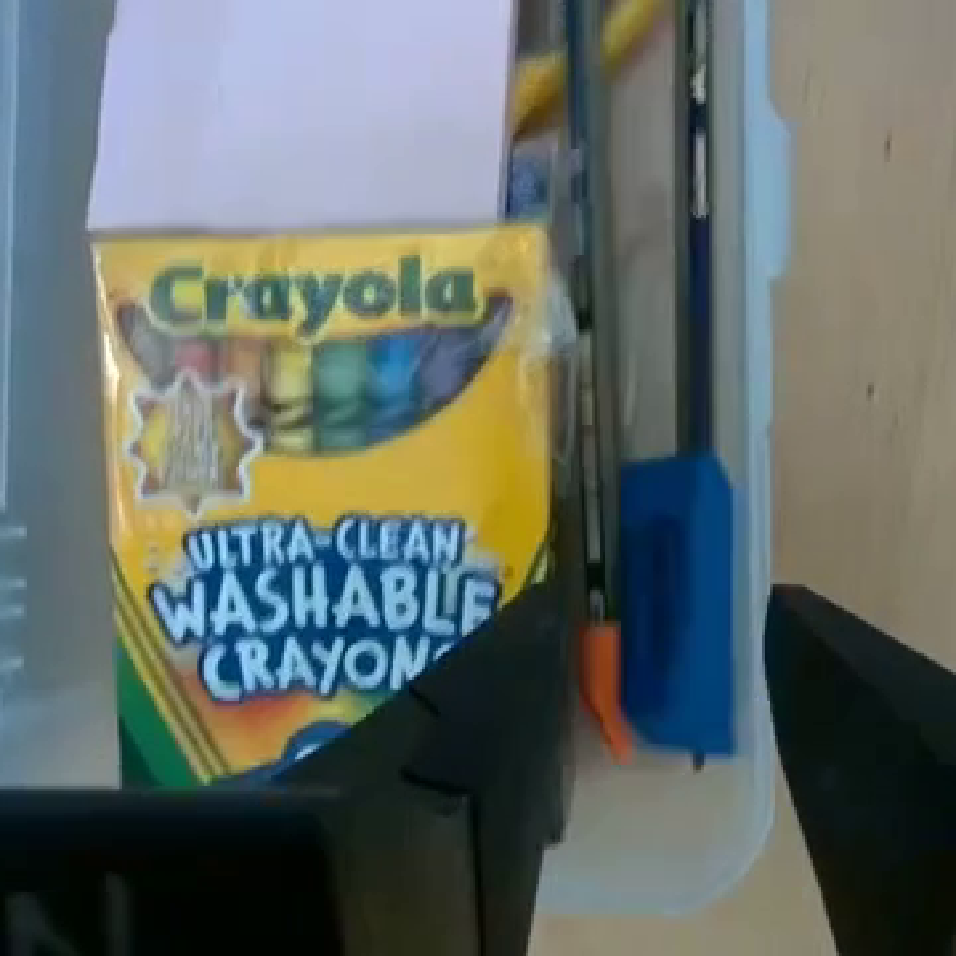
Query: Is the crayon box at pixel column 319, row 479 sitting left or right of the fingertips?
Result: Left.
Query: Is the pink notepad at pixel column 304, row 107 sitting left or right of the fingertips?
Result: Left.
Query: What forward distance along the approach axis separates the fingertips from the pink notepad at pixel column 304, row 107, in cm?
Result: 7.2 cm.
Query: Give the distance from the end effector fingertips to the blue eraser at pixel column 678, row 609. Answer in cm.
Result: 3.5 cm.
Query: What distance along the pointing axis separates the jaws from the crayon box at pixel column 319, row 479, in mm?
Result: 29 mm.
